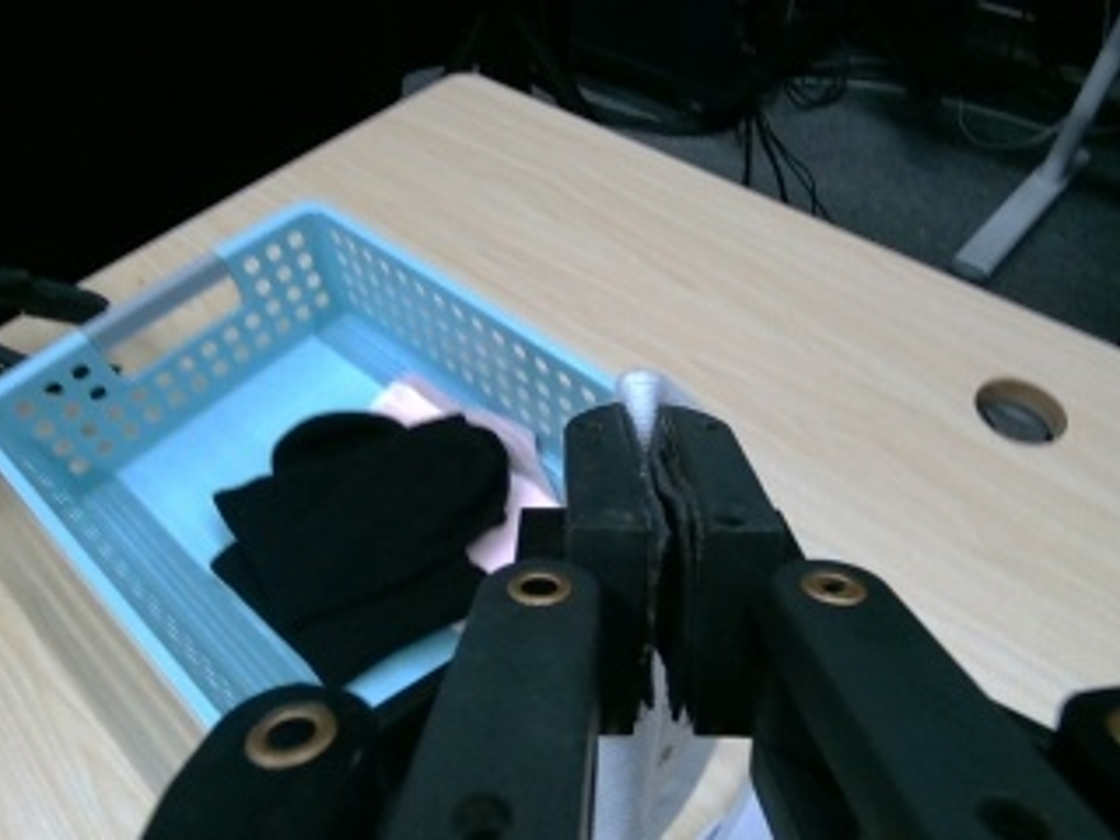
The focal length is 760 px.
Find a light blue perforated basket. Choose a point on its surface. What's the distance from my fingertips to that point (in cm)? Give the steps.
Where the fingertips would meet: pixel (633, 463), depth ≈ 11.2 cm
Light blue perforated basket: pixel (117, 435), depth ≈ 41.7 cm
Ahead = object depth − fingertip depth = 41.7 − 11.2 = 30.5 cm
Right of the fingertips ≈ -26.0 cm
Down from the fingertips ≈ 0.3 cm
Total distance = √(ahead² + right² + down²) = √(30.5² + (-26.0)² + 0.3²) = 40.1 cm
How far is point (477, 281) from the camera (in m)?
0.52
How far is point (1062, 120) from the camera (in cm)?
172.3
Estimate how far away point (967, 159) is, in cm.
164.2
